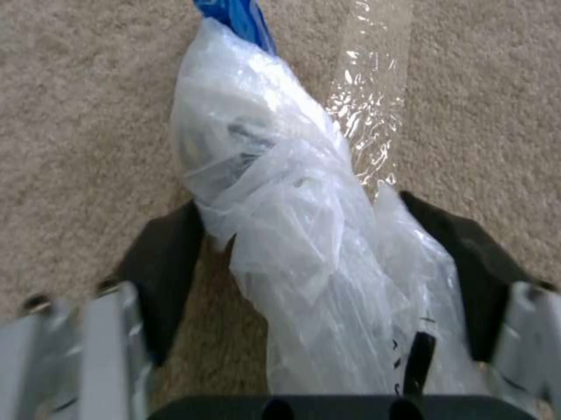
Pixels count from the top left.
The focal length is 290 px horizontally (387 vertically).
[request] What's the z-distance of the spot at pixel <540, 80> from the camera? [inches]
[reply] 6.8
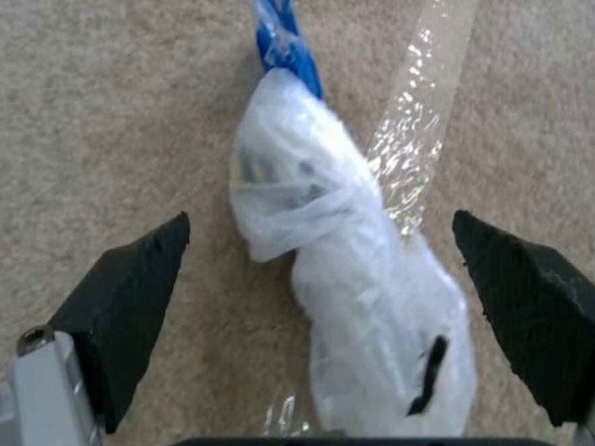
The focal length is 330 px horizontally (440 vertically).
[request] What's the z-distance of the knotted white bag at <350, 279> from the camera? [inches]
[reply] 4.4
